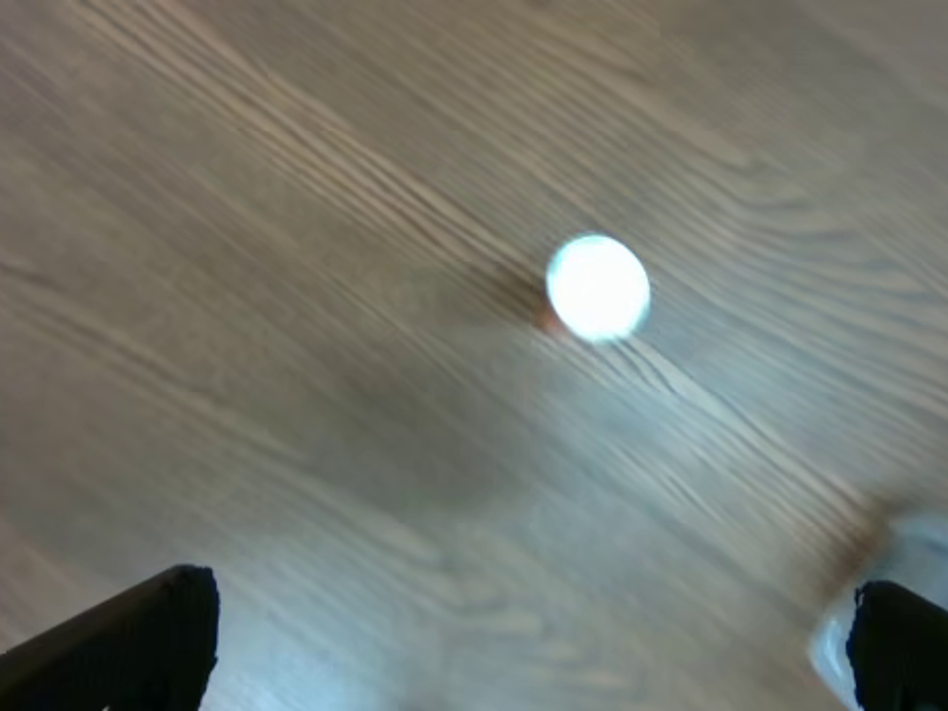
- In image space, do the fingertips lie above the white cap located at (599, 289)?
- no
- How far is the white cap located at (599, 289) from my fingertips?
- 155 millimeters
